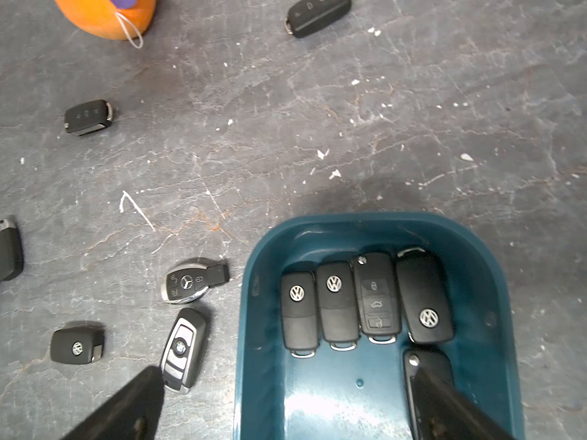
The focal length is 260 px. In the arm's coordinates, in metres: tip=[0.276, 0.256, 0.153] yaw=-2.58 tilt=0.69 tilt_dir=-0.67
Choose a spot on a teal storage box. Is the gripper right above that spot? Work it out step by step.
Teal storage box: pixel (336, 225)
Where the gripper would land: (333, 325)
Error right in the picture ≈ 0.009 m
Error up in the picture ≈ 0.070 m
Picture right, in the arm's axes = (cos(yaw), sin(yaw)) = (cos(-2.58), sin(-2.58)) = (-0.846, -0.533)
Picture up, in the arm's axes = (-sin(yaw), cos(yaw)) = (0.533, -0.846)
Move = error right · picture right + error up · picture up = 0.009 · (-0.846, -0.533) + 0.070 · (0.533, -0.846) = (0.030, -0.064) m
New position = tip + move = (0.276, 0.256) + (0.030, -0.064) = (0.306, 0.192) m
Distance to move = √(0.030² + (-0.064)²) = 0.071 m
Lined up (within 0.02 m)? 0.071 ≥ 0.02, so no
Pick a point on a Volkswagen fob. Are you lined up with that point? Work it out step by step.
Volkswagen fob: pixel (76, 345)
Where the gripper would land: (333, 325)
Error right in the picture ≈ -0.280 m
Error up in the picture ≈ -0.034 m
Picture right, in the arm's axes = (cos(yaw), sin(yaw)) = (cos(-2.58), sin(-2.58)) = (-0.846, -0.533)
Picture up, in the arm's axes = (-sin(yaw), cos(yaw)) = (0.533, -0.846)
Move = error right · picture right + error up · picture up = -0.280 · (-0.846, -0.533) + (-0.034) · (0.533, -0.846) = (0.219, 0.178) m
New position = tip + move = (0.276, 0.256) + (0.219, 0.178) = (0.495, 0.434) m
Distance to move = √(0.219² + 0.178²) = 0.282 m
Lined up (within 0.02 m)? 0.282 ≥ 0.02, so no
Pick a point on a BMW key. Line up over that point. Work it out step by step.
BMW key: pixel (182, 351)
Where the gripper would land: (333, 325)
Error right in the picture ≈ -0.144 m
Error up in the picture ≈ -0.029 m
Picture right, in the arm's axes = (cos(yaw), sin(yaw)) = (cos(-2.58), sin(-2.58)) = (-0.846, -0.533)
Picture up, in the arm's axes = (-sin(yaw), cos(yaw)) = (0.533, -0.846)
Move = error right · picture right + error up · picture up = -0.144 · (-0.846, -0.533) + (-0.029) · (0.533, -0.846) = (0.106, 0.101) m
New position = tip + move = (0.276, 0.256) + (0.106, 0.101) = (0.382, 0.357) m
Distance to move = √(0.106² + 0.101²) = 0.146 m
Lined up already (within 0.02 m)? 0.146 ≥ 0.02, so no
